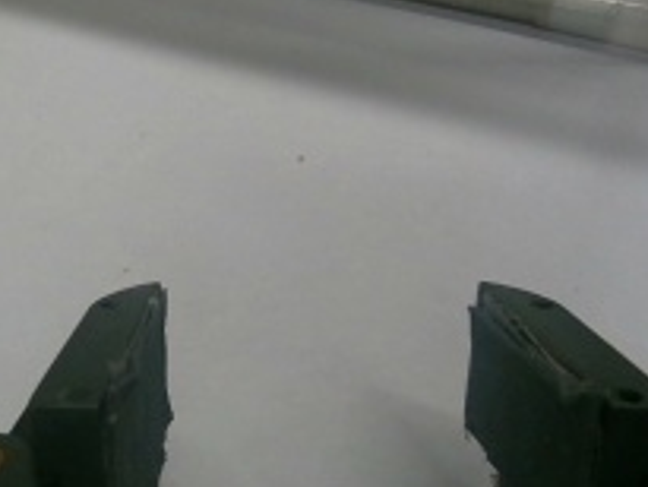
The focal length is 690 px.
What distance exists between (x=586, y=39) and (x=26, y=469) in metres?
0.178

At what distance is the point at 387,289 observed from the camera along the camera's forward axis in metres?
0.143

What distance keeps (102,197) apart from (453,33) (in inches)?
4.08

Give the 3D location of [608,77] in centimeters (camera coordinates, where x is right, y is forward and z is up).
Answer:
(7.0, 18.1, 4.1)

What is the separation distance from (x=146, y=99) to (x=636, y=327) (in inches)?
5.04

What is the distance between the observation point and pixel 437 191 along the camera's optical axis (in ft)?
0.522

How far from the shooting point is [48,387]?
6.9 cm

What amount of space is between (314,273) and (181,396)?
0.125 ft

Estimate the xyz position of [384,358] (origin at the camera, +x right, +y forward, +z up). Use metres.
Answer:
(0.011, 0.133, -0.022)

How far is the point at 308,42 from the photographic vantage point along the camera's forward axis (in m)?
0.194

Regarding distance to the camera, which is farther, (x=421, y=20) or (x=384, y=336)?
(x=421, y=20)

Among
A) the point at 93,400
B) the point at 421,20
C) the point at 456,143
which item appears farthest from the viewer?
the point at 421,20

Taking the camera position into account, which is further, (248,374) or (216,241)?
(216,241)

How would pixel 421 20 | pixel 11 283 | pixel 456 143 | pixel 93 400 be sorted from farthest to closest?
pixel 421 20
pixel 456 143
pixel 11 283
pixel 93 400

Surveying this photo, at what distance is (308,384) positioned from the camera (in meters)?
0.130

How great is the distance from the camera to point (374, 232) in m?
0.152

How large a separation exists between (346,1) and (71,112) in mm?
84

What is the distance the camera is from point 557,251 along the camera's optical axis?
0.486 feet

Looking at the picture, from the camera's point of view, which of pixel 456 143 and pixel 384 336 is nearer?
pixel 384 336

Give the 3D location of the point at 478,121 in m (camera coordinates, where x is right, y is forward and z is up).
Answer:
(0.037, 0.173, 0.029)

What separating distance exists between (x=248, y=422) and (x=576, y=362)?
0.068 metres

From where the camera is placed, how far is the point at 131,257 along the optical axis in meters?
0.150

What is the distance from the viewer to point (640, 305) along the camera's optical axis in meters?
0.140
